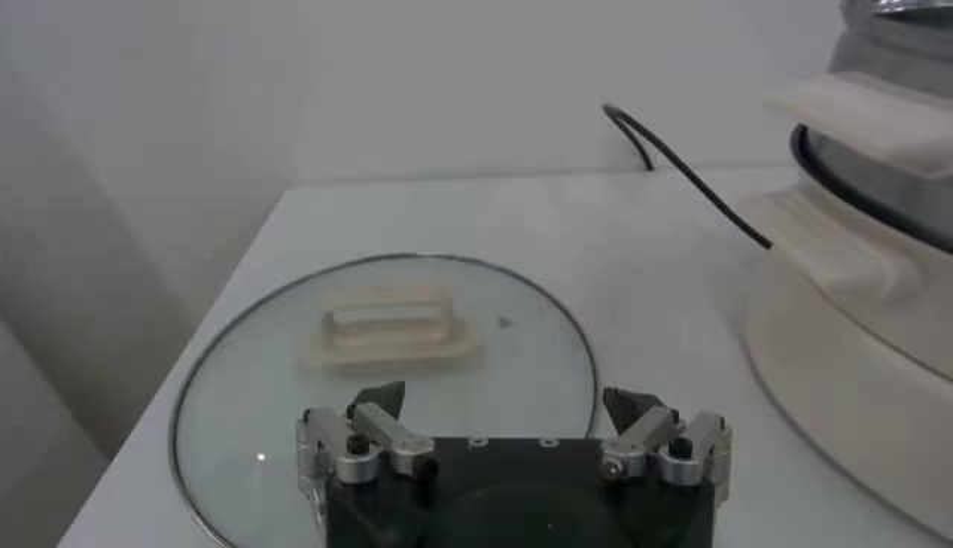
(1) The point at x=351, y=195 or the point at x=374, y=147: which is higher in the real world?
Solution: point at x=374, y=147
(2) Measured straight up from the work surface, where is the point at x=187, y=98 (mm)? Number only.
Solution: 102
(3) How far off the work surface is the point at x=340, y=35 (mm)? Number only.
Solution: 158
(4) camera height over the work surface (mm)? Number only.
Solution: 249
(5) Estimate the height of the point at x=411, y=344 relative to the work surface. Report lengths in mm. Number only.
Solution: 36
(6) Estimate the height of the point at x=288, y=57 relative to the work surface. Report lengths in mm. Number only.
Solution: 139
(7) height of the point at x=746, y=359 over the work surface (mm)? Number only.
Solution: 0
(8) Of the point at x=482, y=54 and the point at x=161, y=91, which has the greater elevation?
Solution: point at x=482, y=54
